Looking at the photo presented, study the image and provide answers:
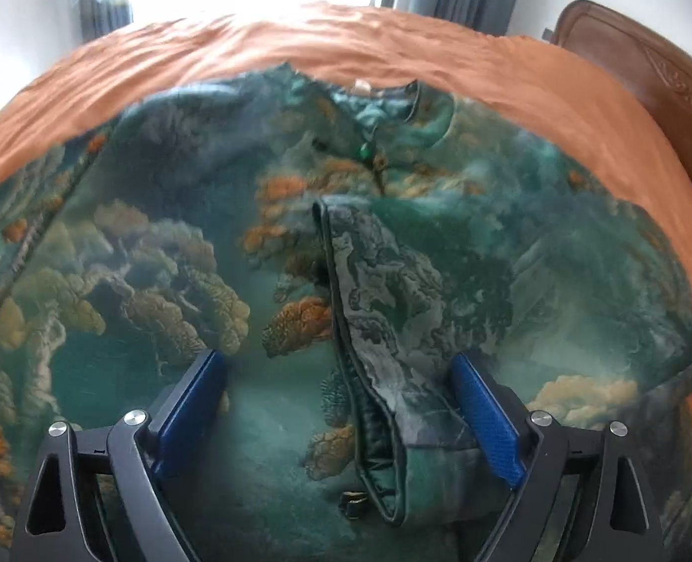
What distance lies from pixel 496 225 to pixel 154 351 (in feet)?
0.571

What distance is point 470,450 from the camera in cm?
8.5

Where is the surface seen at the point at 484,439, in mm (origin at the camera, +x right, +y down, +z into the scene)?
(41, 47, 77)

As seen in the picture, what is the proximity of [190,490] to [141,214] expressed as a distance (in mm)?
125

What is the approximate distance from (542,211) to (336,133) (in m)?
0.148

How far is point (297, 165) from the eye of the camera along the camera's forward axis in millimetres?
163

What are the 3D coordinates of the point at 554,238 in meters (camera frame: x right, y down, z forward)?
(0.128, -0.026, 0.157)

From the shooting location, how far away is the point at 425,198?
0.159 m

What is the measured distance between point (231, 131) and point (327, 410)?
0.551ft

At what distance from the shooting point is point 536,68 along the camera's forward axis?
66.5 cm

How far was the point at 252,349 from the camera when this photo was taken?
0.345 feet

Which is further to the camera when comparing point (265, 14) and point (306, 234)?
point (265, 14)

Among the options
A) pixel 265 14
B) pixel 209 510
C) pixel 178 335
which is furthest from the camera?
pixel 265 14

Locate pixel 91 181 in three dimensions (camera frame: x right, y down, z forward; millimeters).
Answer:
(-146, -57, 125)

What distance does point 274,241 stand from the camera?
0.437 feet

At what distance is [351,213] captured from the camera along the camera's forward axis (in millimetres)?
129

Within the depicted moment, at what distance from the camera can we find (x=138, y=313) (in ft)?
0.324

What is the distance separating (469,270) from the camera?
0.439 feet

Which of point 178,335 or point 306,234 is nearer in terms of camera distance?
point 178,335

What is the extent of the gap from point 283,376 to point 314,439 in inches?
0.96

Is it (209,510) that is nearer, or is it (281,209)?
(209,510)

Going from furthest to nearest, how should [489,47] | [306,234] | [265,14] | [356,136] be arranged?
[489,47] → [265,14] → [356,136] → [306,234]

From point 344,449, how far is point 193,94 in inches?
9.21
